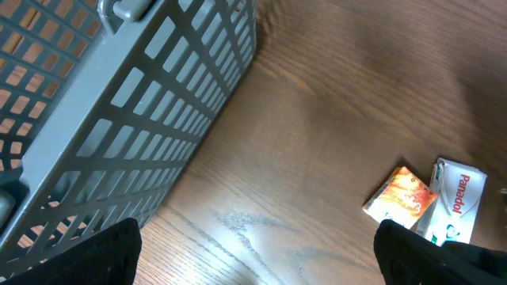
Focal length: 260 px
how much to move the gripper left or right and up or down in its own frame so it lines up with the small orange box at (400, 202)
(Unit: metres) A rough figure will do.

right 0.18m; down 0.13m

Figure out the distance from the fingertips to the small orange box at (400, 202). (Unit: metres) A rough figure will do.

0.28m

